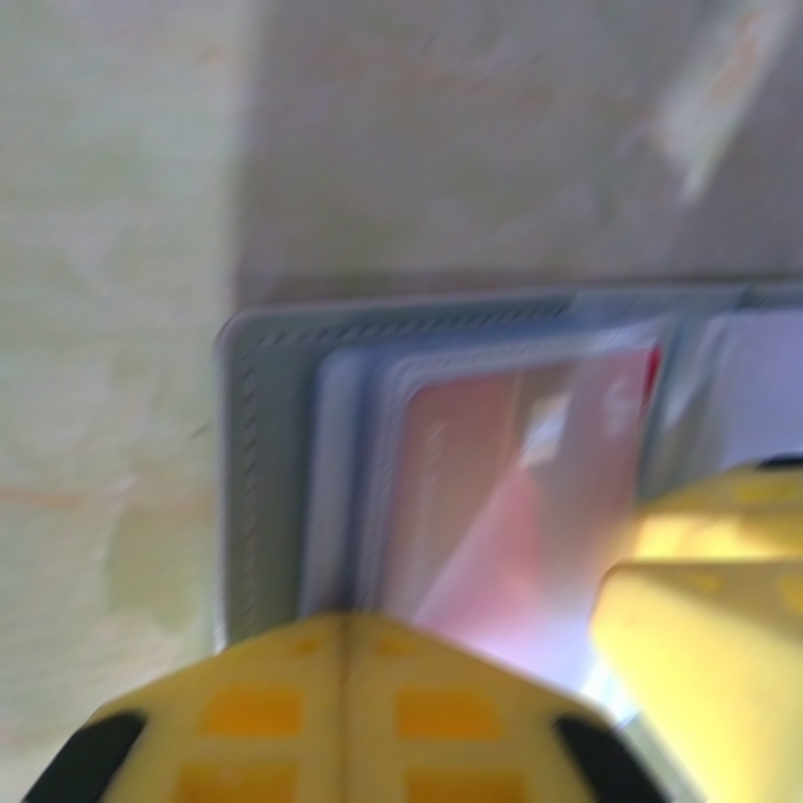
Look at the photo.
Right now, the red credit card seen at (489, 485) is 27 mm from the gripper tips.
